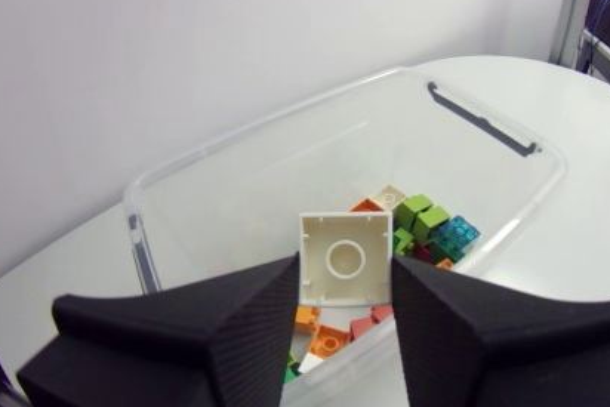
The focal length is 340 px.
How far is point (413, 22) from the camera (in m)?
0.670
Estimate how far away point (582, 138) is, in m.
0.519
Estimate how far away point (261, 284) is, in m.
0.071
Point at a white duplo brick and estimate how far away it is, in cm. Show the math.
Position in the image: (345, 258)
Edges: (346, 212), (346, 307)
Size in pixels = 307 - 212 = 95 px
True size: about 3.3 cm
Depth = focal length * true size / size in pixels = 340 * 3.3 / 95 = 11.8 cm
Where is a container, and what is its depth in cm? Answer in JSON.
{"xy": [518, 181], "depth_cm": 26.0}
